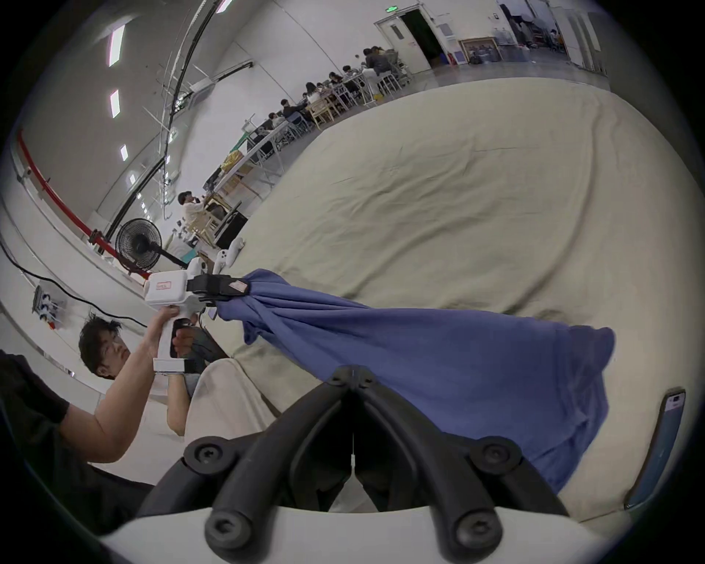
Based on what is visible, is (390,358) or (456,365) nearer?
(456,365)

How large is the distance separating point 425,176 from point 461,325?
13.10 inches

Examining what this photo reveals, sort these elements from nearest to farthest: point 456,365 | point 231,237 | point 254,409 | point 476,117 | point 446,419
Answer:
point 446,419 < point 456,365 < point 254,409 < point 476,117 < point 231,237

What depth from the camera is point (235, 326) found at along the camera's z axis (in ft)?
1.698

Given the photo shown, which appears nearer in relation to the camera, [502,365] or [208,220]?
[502,365]

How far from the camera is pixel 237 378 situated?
35.9 cm

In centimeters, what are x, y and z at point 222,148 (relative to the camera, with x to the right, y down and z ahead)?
(-590.6, -609.2, 702.2)

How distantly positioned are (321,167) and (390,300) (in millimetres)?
719

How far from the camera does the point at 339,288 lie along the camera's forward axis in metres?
0.363

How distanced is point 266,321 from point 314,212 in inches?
14.73

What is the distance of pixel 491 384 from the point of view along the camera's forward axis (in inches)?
5.77

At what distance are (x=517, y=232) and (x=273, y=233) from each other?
0.673 m

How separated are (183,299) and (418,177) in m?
0.527

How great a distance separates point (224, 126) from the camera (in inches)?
256.08

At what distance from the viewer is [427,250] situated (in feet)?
0.993

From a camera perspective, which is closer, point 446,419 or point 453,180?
point 446,419

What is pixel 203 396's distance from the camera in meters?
0.318

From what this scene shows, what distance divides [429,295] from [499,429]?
0.606 feet

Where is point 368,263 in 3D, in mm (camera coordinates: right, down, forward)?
(27, -33, 356)

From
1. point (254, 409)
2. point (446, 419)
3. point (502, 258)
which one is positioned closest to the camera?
point (446, 419)

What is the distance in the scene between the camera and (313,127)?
16.211 ft

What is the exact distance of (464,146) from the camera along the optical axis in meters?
0.376

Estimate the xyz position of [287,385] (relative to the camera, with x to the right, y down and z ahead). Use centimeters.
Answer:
(-11.1, 17.6, 32.0)
